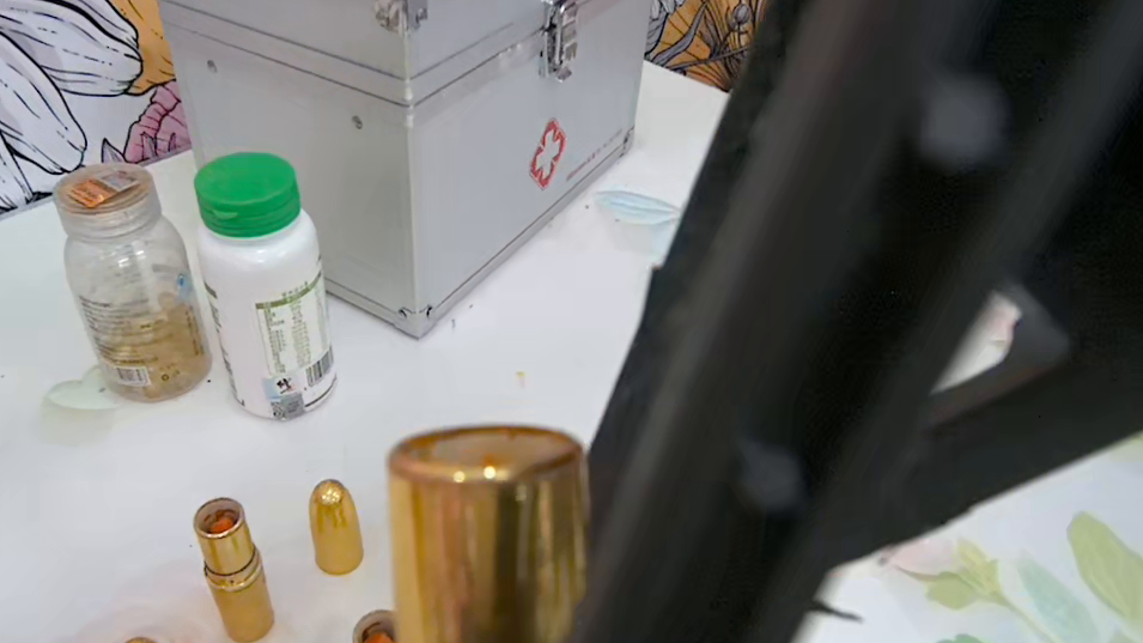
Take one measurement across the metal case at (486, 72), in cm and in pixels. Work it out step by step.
True span ~ 27.6 cm
Opposite edges: (196, 145), (645, 33)
Span in pixels = sqrt((645 - 196)**2 + (145 - 33)**2) = 463 px
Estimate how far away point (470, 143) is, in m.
0.396
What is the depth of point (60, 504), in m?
0.349
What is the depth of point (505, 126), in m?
0.418
